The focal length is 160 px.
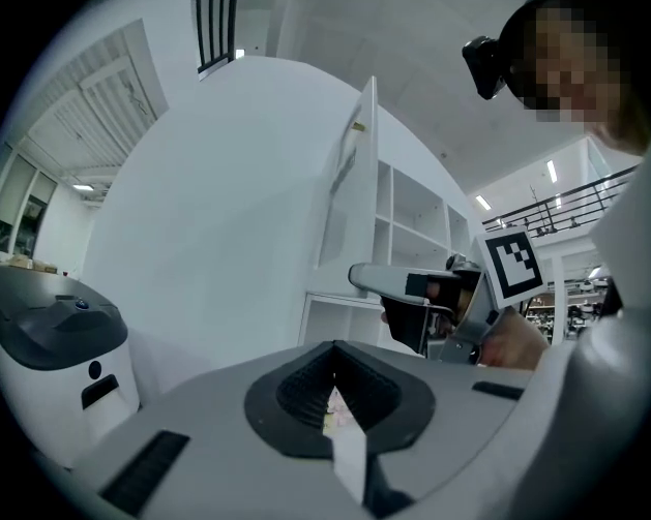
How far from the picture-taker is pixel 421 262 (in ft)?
2.702

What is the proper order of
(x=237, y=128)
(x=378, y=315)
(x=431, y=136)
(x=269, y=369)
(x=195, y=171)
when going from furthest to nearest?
(x=431, y=136) → (x=237, y=128) → (x=195, y=171) → (x=378, y=315) → (x=269, y=369)

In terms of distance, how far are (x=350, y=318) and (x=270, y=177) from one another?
0.790m

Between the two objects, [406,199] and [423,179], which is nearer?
[406,199]

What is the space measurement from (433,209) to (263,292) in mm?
1023

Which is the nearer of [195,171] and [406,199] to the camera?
[195,171]

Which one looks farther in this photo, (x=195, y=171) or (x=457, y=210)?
(x=457, y=210)

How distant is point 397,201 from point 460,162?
190.98 inches

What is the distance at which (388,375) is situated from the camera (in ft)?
0.195

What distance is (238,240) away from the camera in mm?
620

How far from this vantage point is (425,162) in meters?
1.173

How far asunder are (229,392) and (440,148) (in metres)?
5.518

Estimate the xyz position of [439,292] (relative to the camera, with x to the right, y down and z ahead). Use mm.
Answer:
(107, 30, 126)

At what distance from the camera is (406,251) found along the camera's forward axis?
0.822 m

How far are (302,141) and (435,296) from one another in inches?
40.77

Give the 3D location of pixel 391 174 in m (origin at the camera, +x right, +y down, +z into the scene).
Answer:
(0.301, -0.395, 0.630)

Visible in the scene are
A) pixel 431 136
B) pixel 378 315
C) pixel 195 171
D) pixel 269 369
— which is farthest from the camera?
pixel 431 136

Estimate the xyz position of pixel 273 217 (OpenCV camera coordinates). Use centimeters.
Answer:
(-23.4, -19.2, 67.7)

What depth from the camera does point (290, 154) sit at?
76.0cm

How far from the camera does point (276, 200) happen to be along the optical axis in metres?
0.695

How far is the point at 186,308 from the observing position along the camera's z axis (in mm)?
512

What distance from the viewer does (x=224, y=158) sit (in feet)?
2.131

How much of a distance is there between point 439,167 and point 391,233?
1439mm
